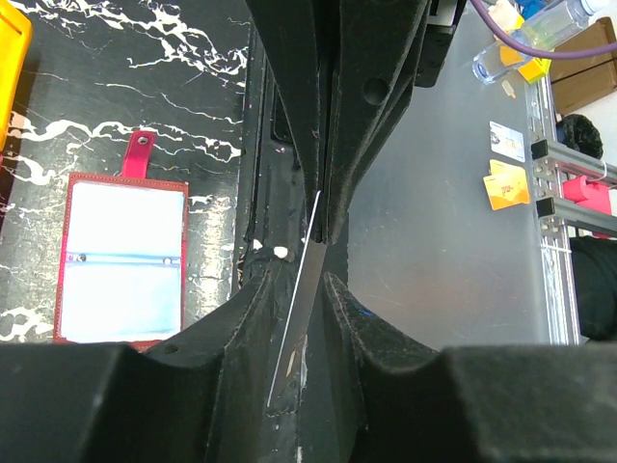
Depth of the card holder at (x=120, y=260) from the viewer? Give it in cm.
roughly 33.8 centimeters
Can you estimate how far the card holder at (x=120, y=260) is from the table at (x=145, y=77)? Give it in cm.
roughly 19.0 centimeters
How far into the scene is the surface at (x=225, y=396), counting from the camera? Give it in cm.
roughly 6.0 centimeters
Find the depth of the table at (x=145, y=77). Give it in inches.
roughly 15.1 inches
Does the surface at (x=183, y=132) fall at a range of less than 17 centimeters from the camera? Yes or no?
no
